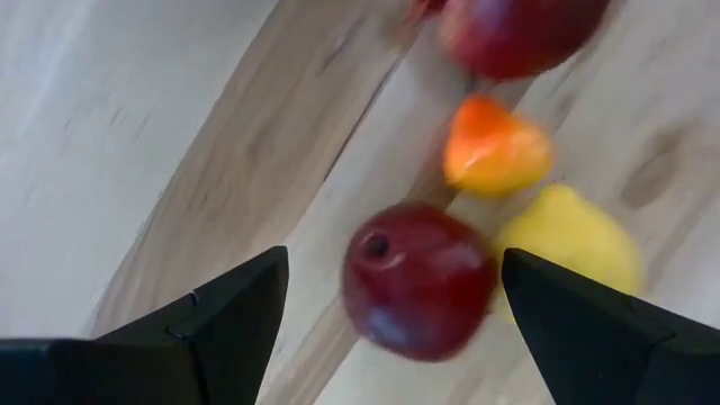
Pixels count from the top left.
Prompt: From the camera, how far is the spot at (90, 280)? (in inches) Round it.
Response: 5 in

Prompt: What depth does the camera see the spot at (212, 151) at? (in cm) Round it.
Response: 12 cm

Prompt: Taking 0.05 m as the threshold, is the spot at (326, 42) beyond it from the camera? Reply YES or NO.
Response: YES

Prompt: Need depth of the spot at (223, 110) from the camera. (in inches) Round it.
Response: 5 in

